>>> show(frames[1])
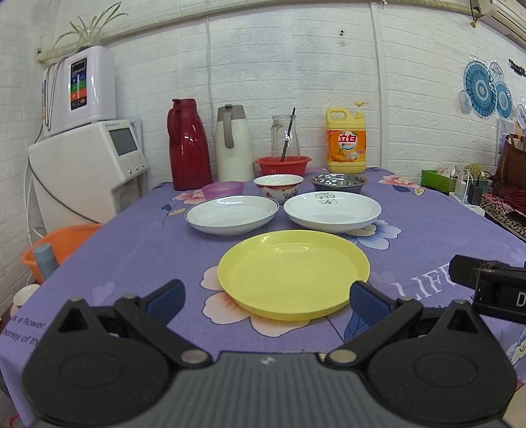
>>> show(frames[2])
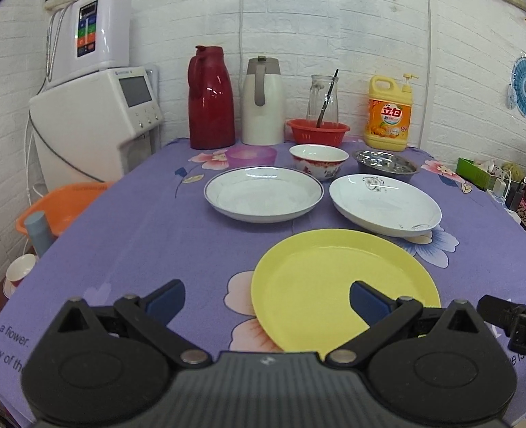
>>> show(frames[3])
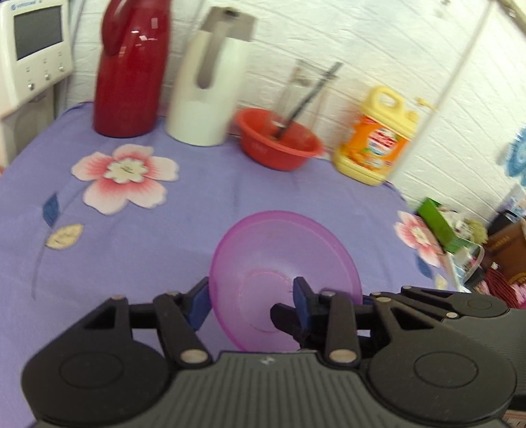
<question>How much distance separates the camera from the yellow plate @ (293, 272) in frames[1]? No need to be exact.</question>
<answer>32 centimetres</answer>
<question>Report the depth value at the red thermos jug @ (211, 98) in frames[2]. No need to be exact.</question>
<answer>64 centimetres</answer>
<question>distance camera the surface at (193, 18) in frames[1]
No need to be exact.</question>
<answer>75 centimetres</answer>
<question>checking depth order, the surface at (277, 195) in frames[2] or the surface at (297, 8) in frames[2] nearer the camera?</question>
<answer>The surface at (277, 195) in frames[2]</answer>
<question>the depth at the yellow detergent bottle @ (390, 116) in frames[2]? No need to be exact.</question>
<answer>67 centimetres</answer>
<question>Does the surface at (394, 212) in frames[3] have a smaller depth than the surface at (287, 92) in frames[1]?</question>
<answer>Yep</answer>
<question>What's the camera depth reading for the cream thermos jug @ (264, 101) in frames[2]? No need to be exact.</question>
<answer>62 centimetres</answer>
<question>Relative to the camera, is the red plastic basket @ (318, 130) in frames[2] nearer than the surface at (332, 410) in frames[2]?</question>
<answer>Nope</answer>
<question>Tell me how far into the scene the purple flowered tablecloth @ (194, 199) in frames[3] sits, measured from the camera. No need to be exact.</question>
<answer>35 centimetres</answer>
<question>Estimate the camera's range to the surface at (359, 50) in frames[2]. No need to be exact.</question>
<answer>68 centimetres</answer>
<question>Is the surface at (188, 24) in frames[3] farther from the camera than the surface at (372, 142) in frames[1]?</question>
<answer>Nope</answer>
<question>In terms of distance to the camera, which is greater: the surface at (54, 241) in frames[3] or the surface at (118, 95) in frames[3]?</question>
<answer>The surface at (118, 95) in frames[3]</answer>
